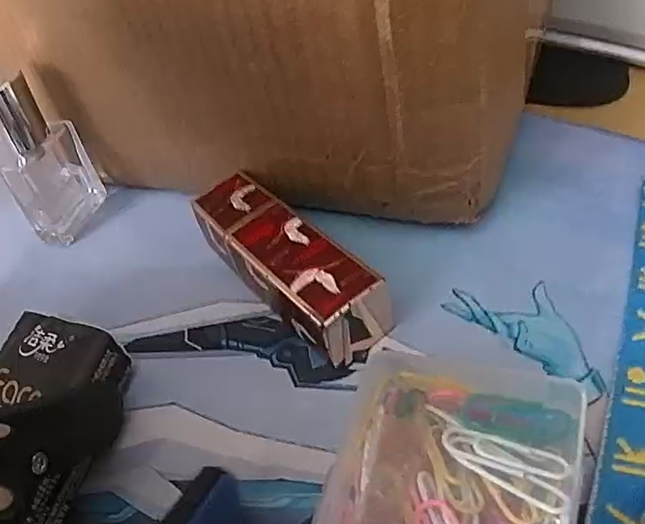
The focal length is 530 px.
- Depth reading at the point at (570, 342)? Report lengths in mm.
- 133 millimetres
- Need depth of the point at (321, 486) from the camera. Report lengths in mm.
- 121 millimetres
- Estimate the camera's range to the point at (436, 73). Report lengths in mm.
- 125 millimetres
- Guess how far the point at (362, 30) is from the lens. Report lengths in mm.
- 120 millimetres
- In this image, which is closer: the point at (211, 238) or the point at (589, 12)?
- The point at (211, 238)
- Is the point at (636, 102) at less than 400 millimetres from the camera?
- Yes
- Estimate the true distance between the point at (436, 73) and the point at (211, 238). Report lengths in mm.
- 91 millimetres
